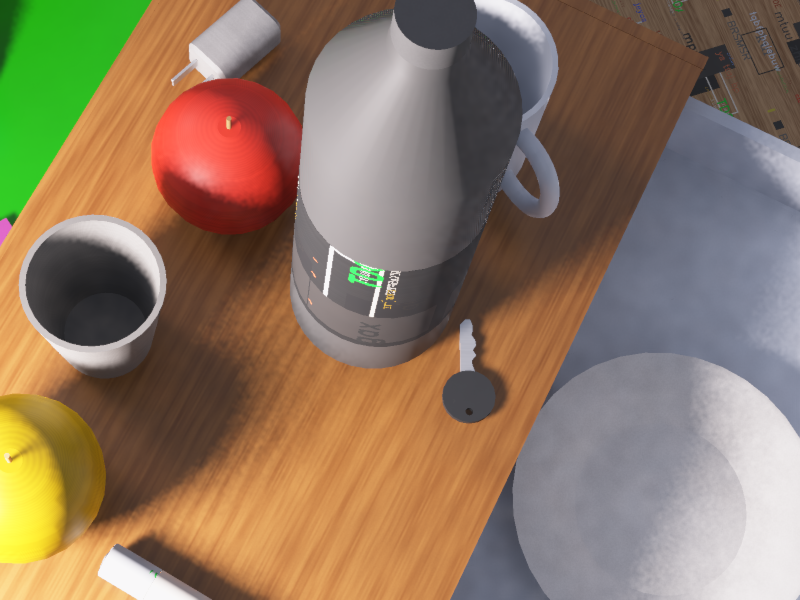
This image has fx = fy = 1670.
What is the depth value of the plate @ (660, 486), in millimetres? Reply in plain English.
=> The plate @ (660, 486) has a depth from the camera of 951 millimetres.
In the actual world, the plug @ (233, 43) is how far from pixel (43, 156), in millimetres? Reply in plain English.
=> A string stretched from the plug @ (233, 43) to pixel (43, 156) would measure 480 millimetres.
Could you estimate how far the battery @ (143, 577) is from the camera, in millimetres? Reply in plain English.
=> The depth at the battery @ (143, 577) is 817 millimetres.
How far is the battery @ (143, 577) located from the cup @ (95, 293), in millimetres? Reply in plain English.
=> Between the battery @ (143, 577) and the cup @ (95, 293), the distance is 154 millimetres.
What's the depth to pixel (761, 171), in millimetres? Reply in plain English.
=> The distance between the camera and pixel (761, 171) comes out to 995 millimetres.
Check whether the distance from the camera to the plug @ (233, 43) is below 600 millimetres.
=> no
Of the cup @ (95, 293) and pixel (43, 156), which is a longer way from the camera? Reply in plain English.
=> Of the pair the cup @ (95, 293) and pixel (43, 156), the one farther out is pixel (43, 156).
